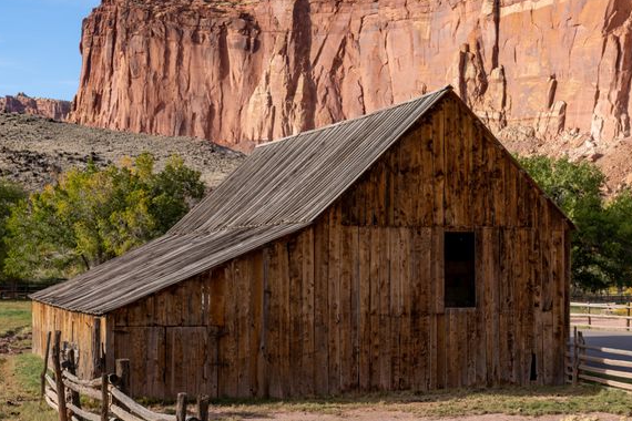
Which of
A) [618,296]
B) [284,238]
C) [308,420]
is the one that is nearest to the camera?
[308,420]

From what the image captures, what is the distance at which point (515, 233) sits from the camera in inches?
821

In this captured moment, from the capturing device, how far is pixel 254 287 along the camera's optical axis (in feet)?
59.7

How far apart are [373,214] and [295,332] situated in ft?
10.4

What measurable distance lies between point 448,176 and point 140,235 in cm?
3292

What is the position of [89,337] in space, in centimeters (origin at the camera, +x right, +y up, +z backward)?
(-483, -271, -1794)

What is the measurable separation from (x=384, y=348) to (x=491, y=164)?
16.5 ft

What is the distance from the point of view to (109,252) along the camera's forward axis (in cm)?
5077

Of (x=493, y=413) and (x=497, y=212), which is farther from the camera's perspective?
(x=497, y=212)

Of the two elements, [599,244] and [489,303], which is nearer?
[489,303]

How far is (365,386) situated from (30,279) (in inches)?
1982

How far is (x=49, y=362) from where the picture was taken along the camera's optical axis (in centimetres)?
1619

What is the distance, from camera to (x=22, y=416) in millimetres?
14878

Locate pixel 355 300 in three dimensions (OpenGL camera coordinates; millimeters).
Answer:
(828, -1995, -19182)

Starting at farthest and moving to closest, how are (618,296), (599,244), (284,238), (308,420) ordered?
(618,296), (599,244), (284,238), (308,420)

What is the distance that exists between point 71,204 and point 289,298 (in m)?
36.1

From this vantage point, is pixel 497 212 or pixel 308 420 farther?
pixel 497 212

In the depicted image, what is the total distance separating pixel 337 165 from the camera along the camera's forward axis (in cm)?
2157

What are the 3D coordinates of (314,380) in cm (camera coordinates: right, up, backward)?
(-6, -367, -1865)

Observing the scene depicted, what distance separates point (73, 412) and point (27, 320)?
28.7 m

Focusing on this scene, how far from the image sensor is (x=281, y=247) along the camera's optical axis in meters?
18.5

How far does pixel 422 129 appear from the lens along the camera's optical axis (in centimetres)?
2003

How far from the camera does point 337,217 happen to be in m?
19.1
